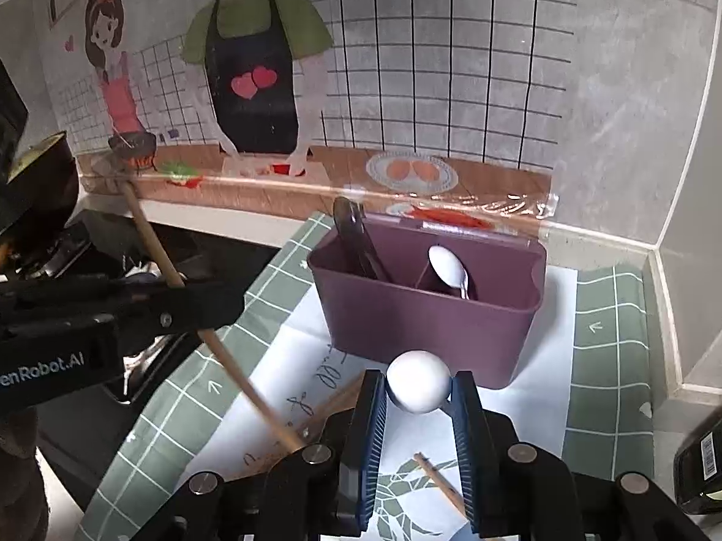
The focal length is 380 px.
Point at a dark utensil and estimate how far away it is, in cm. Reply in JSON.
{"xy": [349, 218], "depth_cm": 33.3}
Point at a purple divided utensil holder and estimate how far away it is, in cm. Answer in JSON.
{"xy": [376, 320], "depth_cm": 31.2}
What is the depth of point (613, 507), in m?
0.061
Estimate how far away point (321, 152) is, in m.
0.465
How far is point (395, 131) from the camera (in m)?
0.414
